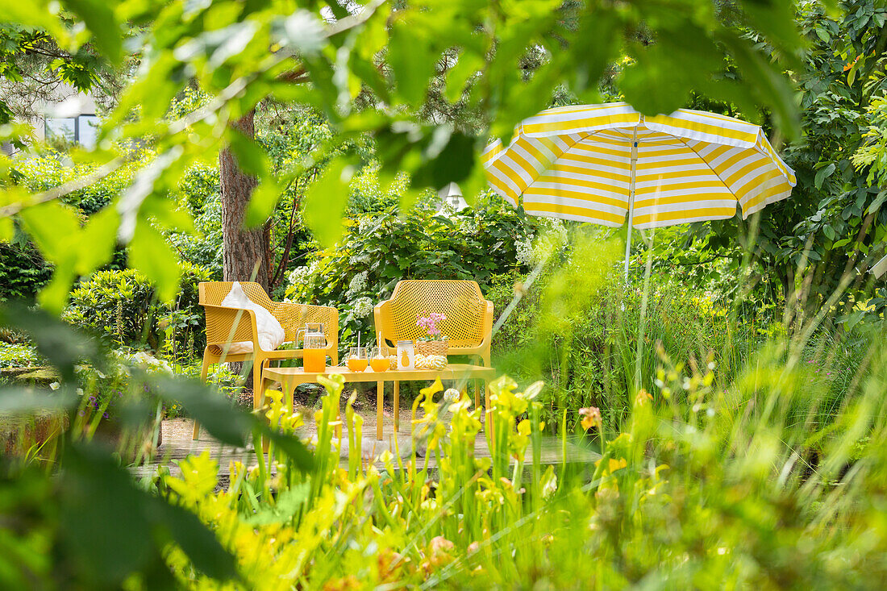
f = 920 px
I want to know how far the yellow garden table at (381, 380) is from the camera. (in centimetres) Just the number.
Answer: 444.0
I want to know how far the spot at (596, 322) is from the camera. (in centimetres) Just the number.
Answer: 461.7
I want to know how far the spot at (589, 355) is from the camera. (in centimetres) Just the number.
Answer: 456.1
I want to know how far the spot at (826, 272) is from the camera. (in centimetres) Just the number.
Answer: 530.3
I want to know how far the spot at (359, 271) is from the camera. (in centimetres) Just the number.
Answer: 612.1
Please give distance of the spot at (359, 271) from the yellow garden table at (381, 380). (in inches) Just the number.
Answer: 70.6
